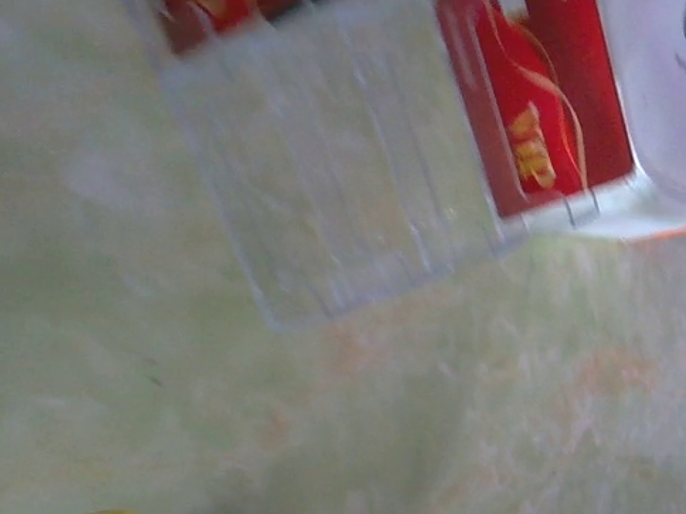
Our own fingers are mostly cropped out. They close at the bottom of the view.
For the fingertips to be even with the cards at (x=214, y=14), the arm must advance fifteen centimetres.
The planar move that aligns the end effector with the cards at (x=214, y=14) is seven centimetres left and eight centimetres up.
